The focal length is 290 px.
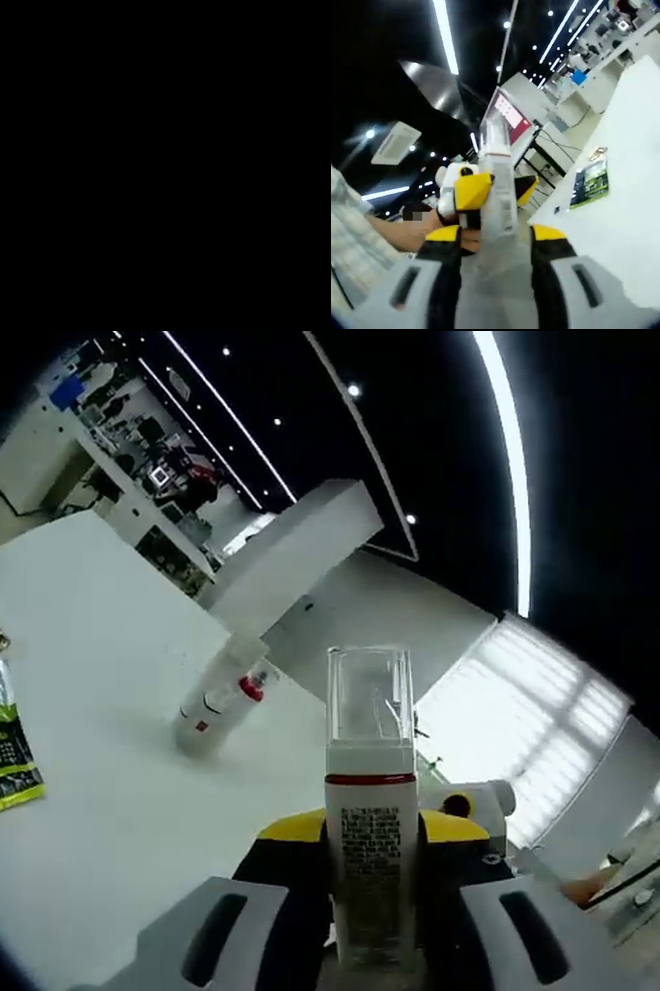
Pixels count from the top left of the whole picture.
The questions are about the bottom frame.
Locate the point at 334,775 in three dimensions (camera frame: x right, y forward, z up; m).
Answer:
(0.001, 0.090, -0.037)

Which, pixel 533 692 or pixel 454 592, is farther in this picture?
pixel 454 592

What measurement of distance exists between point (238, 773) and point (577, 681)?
290.0 centimetres

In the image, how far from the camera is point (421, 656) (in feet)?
9.431

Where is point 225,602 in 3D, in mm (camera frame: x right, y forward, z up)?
(-1040, 2688, 574)

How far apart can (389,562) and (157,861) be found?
13.145 ft

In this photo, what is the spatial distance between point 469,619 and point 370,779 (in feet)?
10.364

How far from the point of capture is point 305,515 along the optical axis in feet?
8.876

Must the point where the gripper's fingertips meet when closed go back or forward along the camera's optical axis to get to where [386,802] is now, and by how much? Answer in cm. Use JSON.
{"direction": "back", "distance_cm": 3.6}

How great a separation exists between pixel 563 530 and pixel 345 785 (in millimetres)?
2593

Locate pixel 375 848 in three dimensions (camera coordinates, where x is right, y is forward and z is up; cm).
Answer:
(1.3, 7.9, -6.0)

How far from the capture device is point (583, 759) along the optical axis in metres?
1.662

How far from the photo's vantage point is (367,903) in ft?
0.238

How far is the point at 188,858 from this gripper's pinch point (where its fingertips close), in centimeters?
22.4

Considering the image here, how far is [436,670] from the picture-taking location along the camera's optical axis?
2719 mm

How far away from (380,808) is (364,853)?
17 mm

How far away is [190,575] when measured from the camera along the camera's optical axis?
2.912m

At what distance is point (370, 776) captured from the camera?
8.8 centimetres

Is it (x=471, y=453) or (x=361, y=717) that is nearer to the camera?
(x=361, y=717)

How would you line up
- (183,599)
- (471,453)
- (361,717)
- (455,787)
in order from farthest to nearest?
(471,453)
(183,599)
(455,787)
(361,717)

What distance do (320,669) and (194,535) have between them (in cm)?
226.6

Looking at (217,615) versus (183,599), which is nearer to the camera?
(183,599)

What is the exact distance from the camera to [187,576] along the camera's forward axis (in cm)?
290.1

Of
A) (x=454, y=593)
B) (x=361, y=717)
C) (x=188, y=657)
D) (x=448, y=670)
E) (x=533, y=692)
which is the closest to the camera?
(x=361, y=717)

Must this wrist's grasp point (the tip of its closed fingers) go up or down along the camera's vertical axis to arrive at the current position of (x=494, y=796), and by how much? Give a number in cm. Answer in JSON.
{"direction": "down", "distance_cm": 4.8}

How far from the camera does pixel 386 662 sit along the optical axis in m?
0.099

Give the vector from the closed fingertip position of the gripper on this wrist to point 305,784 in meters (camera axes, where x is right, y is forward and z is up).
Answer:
(-0.073, 0.477, -0.209)
